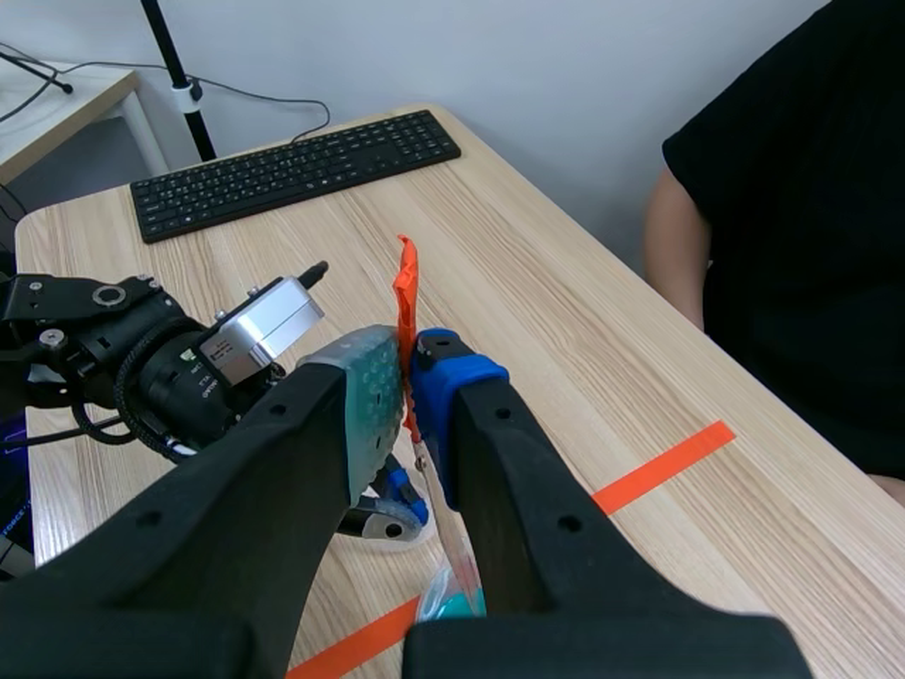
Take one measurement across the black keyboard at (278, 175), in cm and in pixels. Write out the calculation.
Real size ≈ 41.4 cm
Opposite edges: (137, 214), (444, 131)
Apparent size = √((444 − 137)² + (214 − 131)²) = 318 px
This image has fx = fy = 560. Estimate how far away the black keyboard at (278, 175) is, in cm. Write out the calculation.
Depth = focal length × real size / apparent size = 560 × 41.4 / 318 = 72.9 cm
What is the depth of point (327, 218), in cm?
68.3
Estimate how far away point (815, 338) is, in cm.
59.2
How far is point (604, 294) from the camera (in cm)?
59.7
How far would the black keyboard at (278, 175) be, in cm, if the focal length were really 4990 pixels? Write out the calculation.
Depth = focal length × real size / apparent size = 4990 × 41.4 / 318 = 649.6 cm
